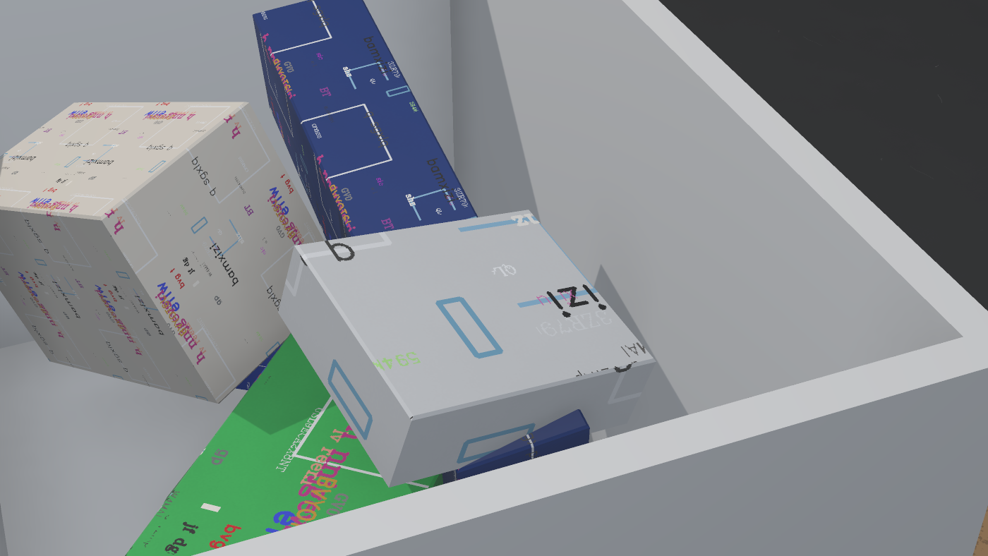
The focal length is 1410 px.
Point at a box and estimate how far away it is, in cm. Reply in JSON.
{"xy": [151, 242], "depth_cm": 43.0}
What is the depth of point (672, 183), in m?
0.462
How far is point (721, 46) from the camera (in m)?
0.895
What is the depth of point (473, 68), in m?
0.632
